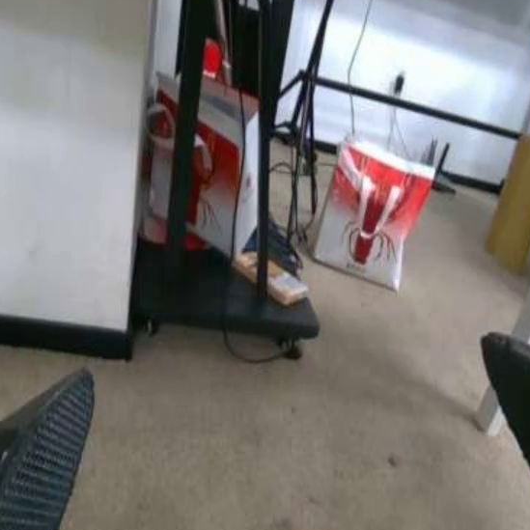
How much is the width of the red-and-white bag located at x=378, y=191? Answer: Somewhere near 262 mm.
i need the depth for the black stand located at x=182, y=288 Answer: The depth is 1005 mm.
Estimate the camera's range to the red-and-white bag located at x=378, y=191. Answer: I'd estimate 1379 mm.
